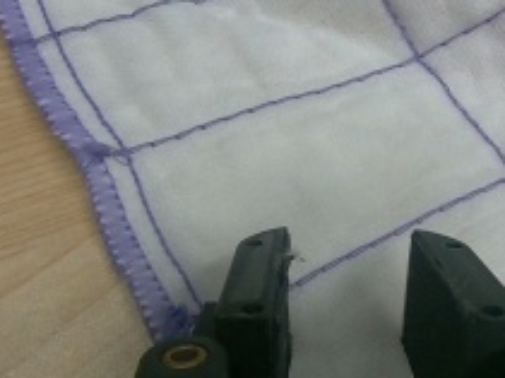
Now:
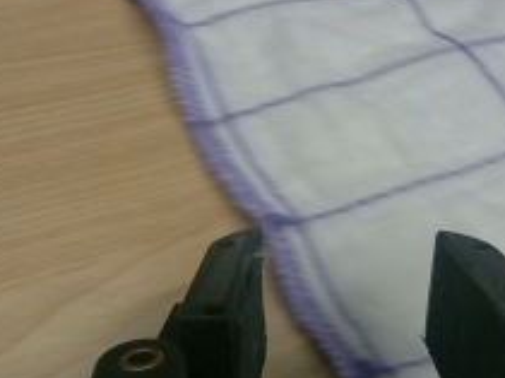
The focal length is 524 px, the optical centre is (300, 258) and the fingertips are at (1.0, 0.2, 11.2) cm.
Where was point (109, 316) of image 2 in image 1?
[49, 311]
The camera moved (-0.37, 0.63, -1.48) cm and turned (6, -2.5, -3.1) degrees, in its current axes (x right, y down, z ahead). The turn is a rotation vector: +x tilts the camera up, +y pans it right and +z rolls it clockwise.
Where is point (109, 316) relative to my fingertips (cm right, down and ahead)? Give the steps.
In image 1: (49, 311)
Lens distortion: small
Corrected for the turn = (49, 311) rotated by (-6, 2.5, 3.1) degrees = (69, 353)
Shift in x = 69 - 109 = -40 px
Pixels from centre = 69 - 300 = -231 px
Depth = (focal length * move right - pixels from centre * move ahead) / shift = (524 * (-0.37) - (-231) * (-1.48)) / (-40) = (-193.88 - 341.88) / (-40) = -535.76 / (-40) = 13.4 cm
Right of the camera = (x - centre x) * depth / focal length = (109 - 300) * 13.4 / 524 = -4.9 cm
Down from the camera = (y - centre y) * depth / focal length = (316 - 258) * 13.4 / 524 = 1.5 cm
From the fingertips = (right, down, depth) - fingertips = (-4.9, 1.5, 13.4) - (1.0, 0.2, 11.2) = (-5.9, 1.3, 2.2) cm
Between the fingers? no
